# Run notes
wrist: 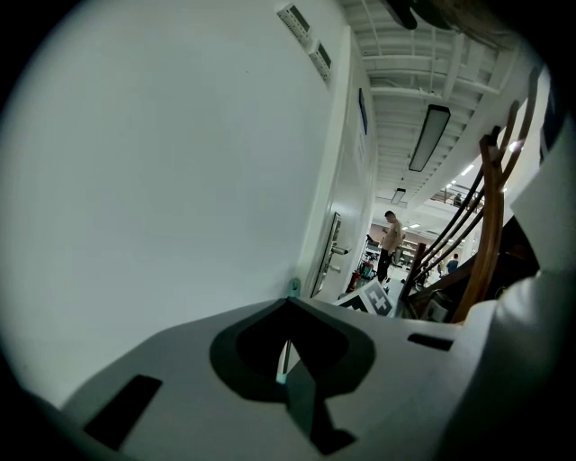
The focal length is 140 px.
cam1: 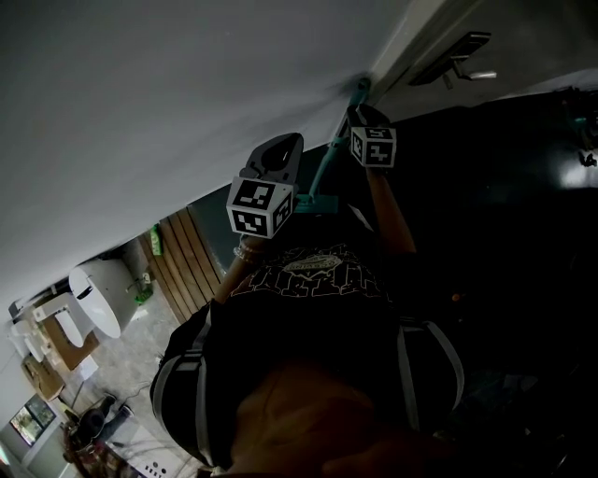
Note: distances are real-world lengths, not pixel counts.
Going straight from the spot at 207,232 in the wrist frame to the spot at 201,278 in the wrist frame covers 4.8 cm.
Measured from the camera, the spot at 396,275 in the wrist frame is 344.2 cm away.
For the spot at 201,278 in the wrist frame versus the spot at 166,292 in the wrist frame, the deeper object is the spot at 201,278 in the wrist frame.
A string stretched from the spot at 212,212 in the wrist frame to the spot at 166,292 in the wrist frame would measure 8.5 cm.
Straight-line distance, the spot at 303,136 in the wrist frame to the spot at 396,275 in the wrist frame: 490.3 cm.
